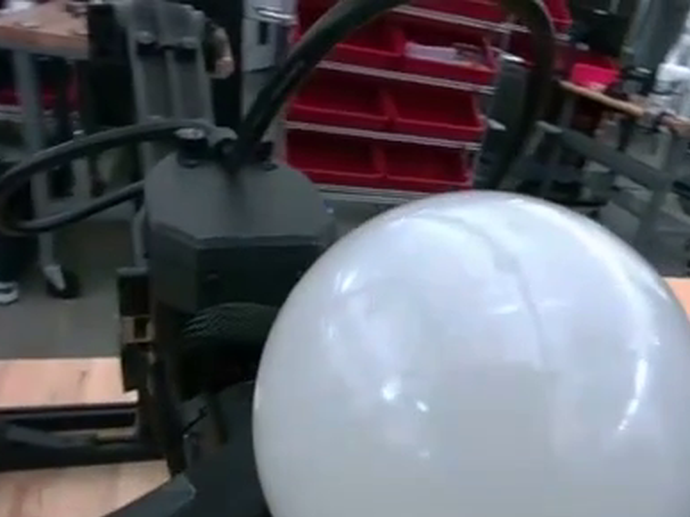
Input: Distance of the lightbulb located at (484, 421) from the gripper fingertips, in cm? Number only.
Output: 5.3
